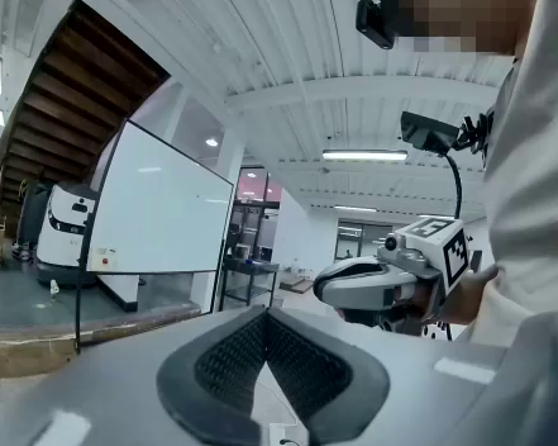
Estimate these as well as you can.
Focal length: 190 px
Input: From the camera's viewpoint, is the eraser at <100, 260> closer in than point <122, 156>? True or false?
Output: true
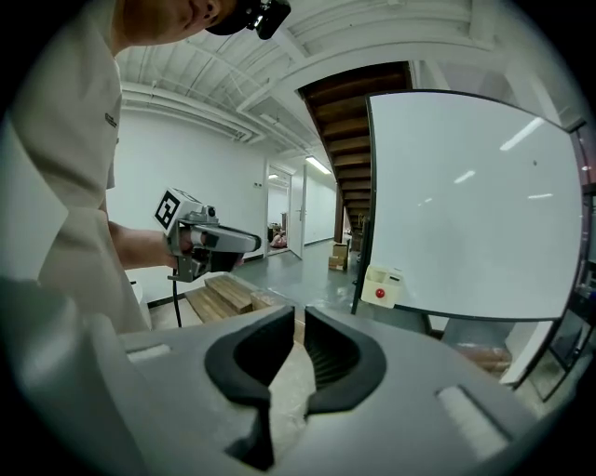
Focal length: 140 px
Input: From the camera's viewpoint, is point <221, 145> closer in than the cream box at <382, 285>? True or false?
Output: false
